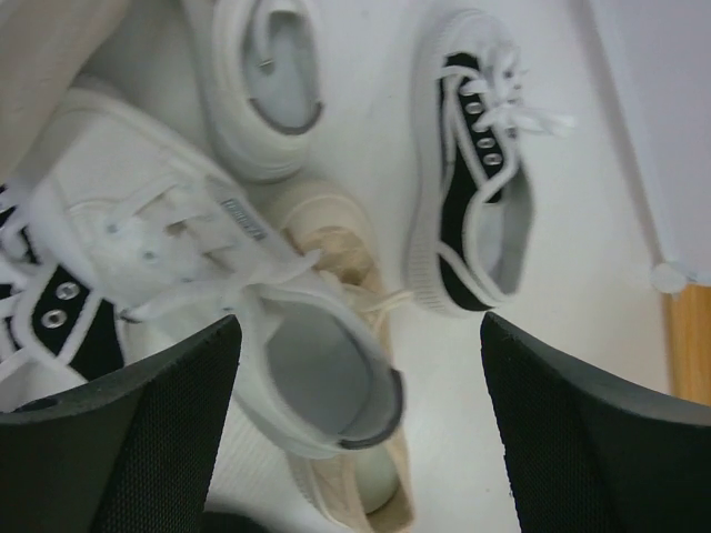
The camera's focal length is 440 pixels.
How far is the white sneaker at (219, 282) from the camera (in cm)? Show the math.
Real size ≈ 20.7 cm
Edges: (43, 134), (394, 429)
Size in pixels = √((394 − 43)² + (429 − 134)²) = 459 px
Distance = focal length × real size ÷ size in pixels = 440 × 20.7 ÷ 459 = 19.8 cm
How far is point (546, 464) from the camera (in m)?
0.095
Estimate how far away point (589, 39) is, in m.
0.448
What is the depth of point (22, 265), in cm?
21.0
